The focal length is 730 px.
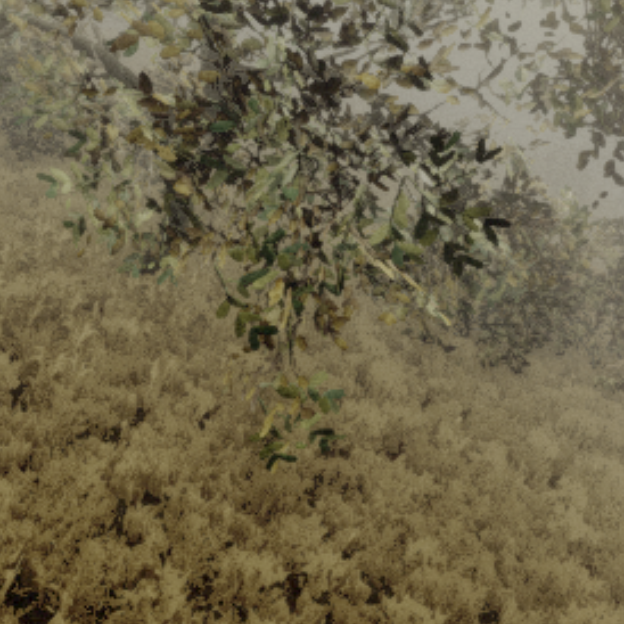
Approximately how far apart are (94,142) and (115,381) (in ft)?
9.94

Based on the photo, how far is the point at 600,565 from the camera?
29.6ft

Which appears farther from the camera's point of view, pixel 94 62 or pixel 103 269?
pixel 103 269

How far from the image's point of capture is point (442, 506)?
919 cm

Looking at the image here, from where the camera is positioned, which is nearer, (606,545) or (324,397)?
(324,397)

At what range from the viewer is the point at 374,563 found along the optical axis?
8076mm

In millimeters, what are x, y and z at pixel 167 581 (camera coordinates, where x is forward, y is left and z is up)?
(6693, 1105, -2129)

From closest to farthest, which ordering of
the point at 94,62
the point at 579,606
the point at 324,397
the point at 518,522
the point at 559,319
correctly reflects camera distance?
the point at 324,397, the point at 579,606, the point at 518,522, the point at 94,62, the point at 559,319

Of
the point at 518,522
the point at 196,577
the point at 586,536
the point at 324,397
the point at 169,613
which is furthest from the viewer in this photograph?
the point at 586,536

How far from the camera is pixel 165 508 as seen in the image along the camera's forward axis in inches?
321

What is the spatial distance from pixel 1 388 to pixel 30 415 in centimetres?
68

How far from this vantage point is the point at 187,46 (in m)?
6.65

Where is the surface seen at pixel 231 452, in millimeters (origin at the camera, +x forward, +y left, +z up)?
(8532, 798, -1438)

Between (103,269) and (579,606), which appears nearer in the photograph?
(579,606)

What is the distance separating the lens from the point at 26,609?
6.62 metres

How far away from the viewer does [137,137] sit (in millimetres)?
5965

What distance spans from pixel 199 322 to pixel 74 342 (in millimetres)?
2342

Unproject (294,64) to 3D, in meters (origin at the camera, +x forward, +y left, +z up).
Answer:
(5.19, 0.11, 1.82)

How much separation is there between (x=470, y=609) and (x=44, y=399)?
473 cm

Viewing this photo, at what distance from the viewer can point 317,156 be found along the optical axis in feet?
21.8

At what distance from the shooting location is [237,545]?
802 cm

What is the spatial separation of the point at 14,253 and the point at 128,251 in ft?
6.53

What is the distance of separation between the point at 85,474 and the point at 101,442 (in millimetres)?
930
